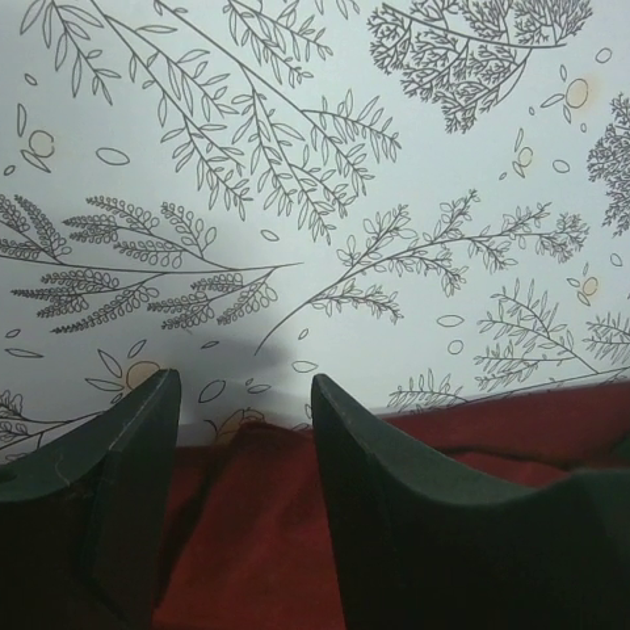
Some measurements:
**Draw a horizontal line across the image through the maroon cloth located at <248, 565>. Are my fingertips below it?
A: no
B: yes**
A

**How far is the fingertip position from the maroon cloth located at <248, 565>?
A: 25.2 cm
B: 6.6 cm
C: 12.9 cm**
B

